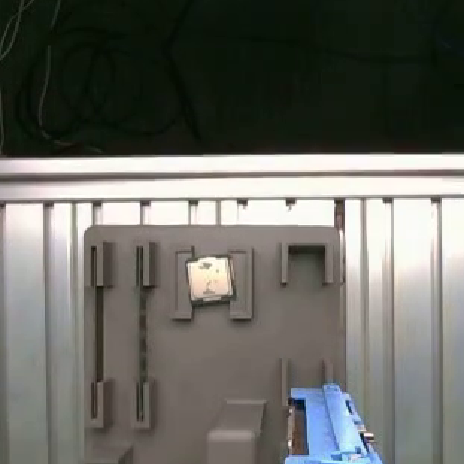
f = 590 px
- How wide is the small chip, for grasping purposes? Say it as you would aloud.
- Four centimetres
